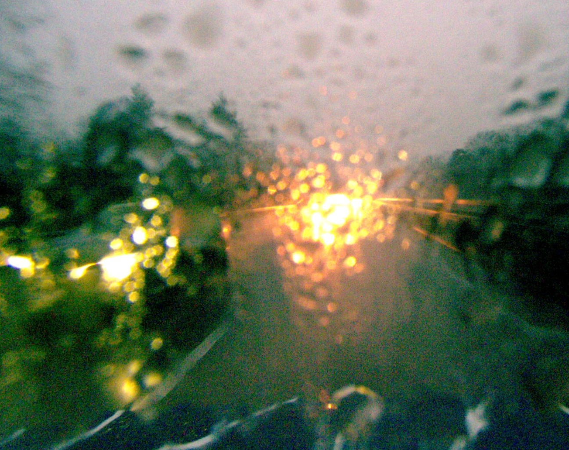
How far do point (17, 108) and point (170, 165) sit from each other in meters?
19.4

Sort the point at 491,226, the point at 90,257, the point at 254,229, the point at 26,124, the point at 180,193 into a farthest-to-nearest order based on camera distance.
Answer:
the point at 26,124 → the point at 180,193 → the point at 254,229 → the point at 491,226 → the point at 90,257

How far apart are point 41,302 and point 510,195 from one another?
77.1 meters

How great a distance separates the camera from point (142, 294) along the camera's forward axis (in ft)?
19.1

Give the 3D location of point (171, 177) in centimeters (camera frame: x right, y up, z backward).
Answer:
(-772, 348, -2996)

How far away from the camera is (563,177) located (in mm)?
57304

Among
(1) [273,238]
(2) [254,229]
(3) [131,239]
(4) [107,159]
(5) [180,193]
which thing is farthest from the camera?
(5) [180,193]

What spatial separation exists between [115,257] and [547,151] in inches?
2126

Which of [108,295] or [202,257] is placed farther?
[202,257]

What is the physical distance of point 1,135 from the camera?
3883 centimetres

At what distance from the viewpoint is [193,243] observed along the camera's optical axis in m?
7.65

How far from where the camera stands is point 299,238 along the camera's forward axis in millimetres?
16855

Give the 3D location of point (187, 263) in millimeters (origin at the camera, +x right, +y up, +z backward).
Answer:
(-1521, -613, -7024)

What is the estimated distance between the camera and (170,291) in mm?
6643

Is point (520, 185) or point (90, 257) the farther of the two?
point (520, 185)

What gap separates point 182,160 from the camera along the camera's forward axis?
62.8m

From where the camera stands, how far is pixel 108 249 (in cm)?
580

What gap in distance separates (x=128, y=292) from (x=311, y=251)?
3.22 meters

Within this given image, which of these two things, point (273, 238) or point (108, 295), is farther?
point (273, 238)

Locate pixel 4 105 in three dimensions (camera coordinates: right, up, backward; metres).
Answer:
(-23.84, 10.57, -38.96)

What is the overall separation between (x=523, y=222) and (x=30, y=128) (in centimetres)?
4357

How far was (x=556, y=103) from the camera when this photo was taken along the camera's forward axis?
180ft

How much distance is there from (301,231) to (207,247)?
11955 mm
